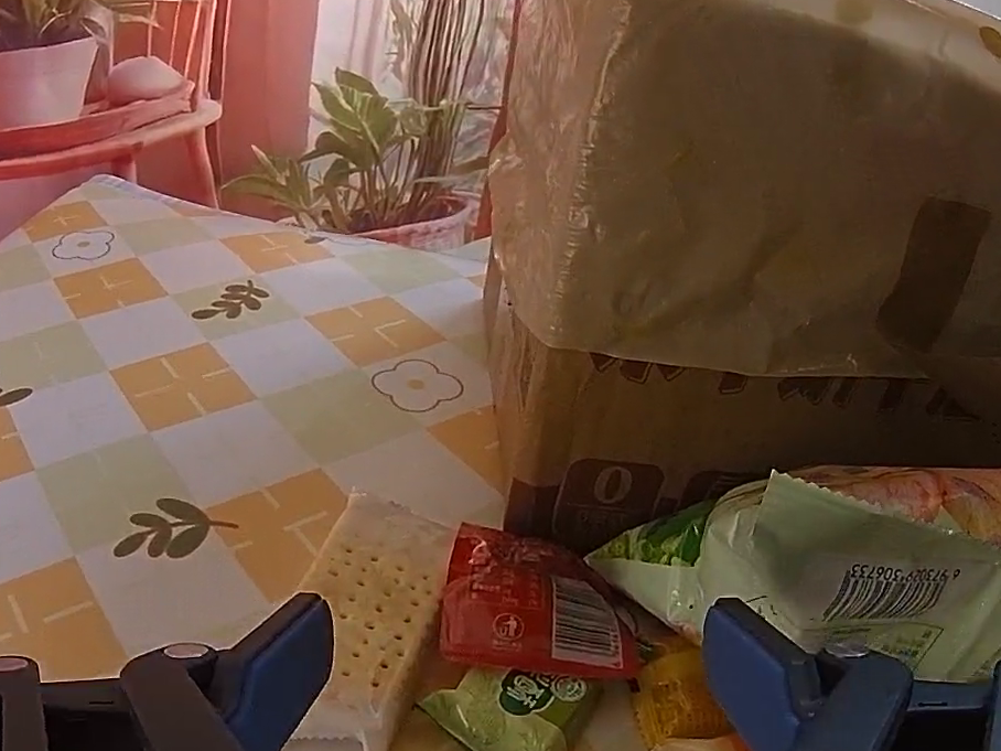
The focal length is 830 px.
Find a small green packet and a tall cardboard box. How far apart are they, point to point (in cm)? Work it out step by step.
Small green packet: pixel (515, 717), depth: about 24.6 cm
Tall cardboard box: pixel (807, 200), depth: about 23.0 cm
Difference across the image: about 18.0 cm
Depth difference = 24.6 - 23.0 = 1.6 cm
Distance = sqrt(difference across the image^2 + depth difference^2) = sqrt(18.0^2 + 1.6^2) = 18.1 cm
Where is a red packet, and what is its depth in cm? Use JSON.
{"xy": [530, 603], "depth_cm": 27.3}
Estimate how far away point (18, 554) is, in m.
0.277
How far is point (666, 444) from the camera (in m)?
0.287
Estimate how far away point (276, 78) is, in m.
0.866
